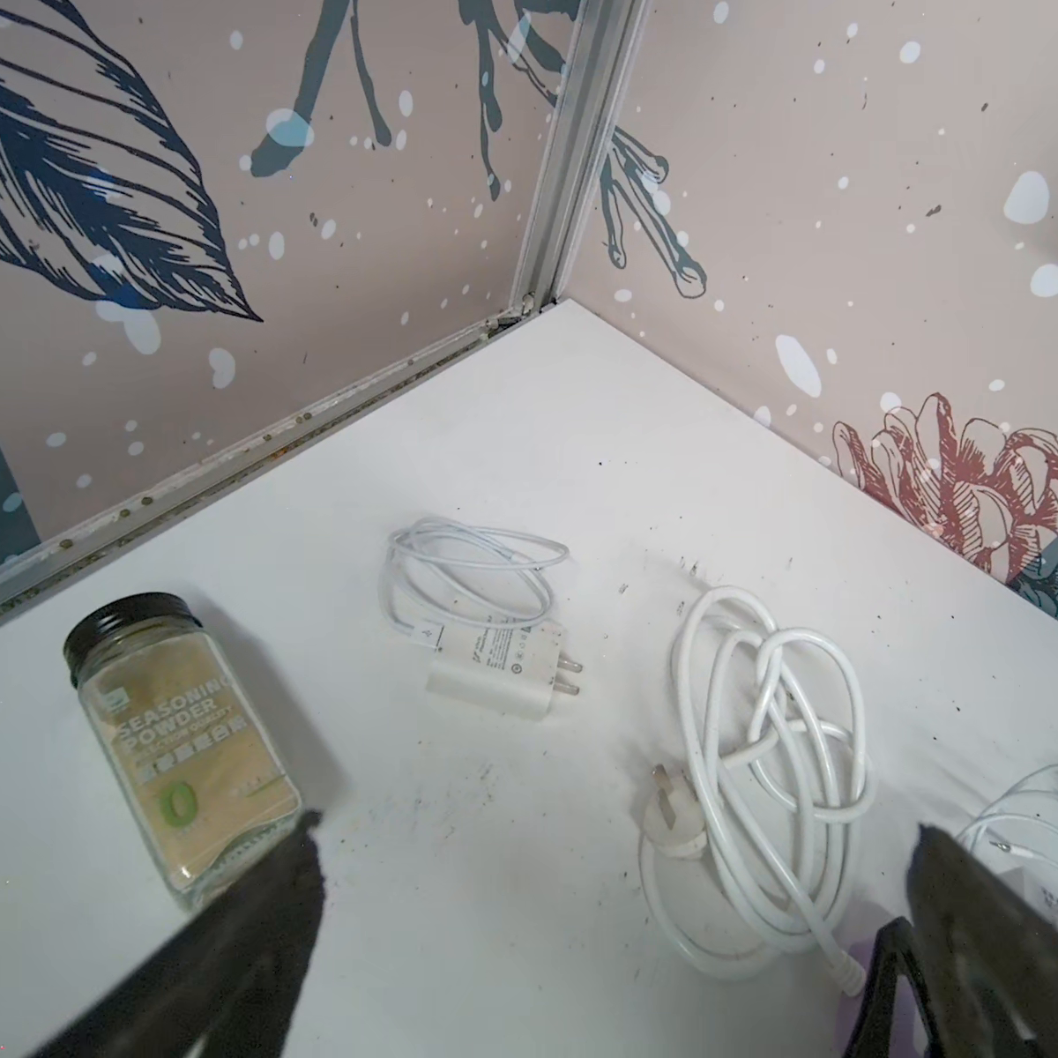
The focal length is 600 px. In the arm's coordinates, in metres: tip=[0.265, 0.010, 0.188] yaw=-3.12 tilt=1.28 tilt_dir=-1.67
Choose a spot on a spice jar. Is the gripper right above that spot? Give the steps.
Spice jar: at (182, 741)
Where the gripper would land: (430, 1021)
Gap right in the picture: about -0.105 m
Gap up in the picture: about 0.062 m
Picture right, in the arm's axes = (cos(yaw), sin(yaw)) = (cos(-3.12), sin(-3.12)) = (-1.000, -0.022)
Picture up, in the arm's axes = (-sin(yaw), cos(yaw)) = (0.022, -1.000)
Move = gap right * picture right + gap up * picture up = -0.105 * (-1.000, -0.022) + 0.062 * (0.022, -1.000) = (0.106, -0.060) m
Target = tip + move = (0.265, 0.010) + (0.106, -0.060) = (0.371, -0.050) m
Length of the move = sqrt(0.106^2 + (-0.060)^2) = 0.122 m
Lined up (within 0.02 m)? 0.122 >= 0.02, so no
